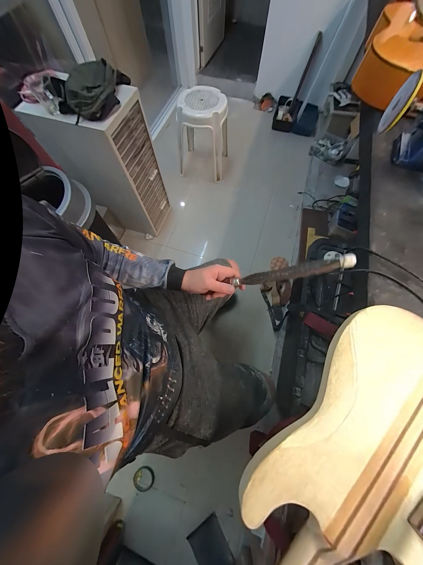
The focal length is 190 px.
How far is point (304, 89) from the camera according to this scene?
1.731 meters

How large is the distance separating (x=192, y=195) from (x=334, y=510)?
6.030ft

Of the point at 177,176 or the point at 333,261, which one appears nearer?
the point at 333,261

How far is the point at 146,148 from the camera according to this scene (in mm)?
971

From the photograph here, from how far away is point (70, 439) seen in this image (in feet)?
0.632

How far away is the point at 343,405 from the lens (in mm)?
319

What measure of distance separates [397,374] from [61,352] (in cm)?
50.6

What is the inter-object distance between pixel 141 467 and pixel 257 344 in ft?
2.688

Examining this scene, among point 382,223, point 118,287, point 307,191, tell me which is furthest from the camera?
point 307,191

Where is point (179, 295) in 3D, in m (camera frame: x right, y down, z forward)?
(-0.096, 0.039, 0.570)

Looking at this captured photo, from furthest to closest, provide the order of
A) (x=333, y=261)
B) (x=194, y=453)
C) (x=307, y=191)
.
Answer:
(x=307, y=191)
(x=194, y=453)
(x=333, y=261)

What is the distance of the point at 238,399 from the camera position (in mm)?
541

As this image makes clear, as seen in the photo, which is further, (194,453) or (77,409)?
(194,453)

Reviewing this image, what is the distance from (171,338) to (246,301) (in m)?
0.817

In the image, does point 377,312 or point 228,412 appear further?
point 228,412

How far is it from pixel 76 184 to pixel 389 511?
1.266 metres

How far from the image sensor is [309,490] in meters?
0.281

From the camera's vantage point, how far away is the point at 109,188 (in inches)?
41.50

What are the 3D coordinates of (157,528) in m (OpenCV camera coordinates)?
(-0.236, 1.067, 0.827)

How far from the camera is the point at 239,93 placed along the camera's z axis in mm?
1901

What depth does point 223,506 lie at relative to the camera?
85.3 cm

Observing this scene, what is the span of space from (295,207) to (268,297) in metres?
0.774

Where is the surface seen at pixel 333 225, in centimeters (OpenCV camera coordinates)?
(81.8, -38.3, 127.2)
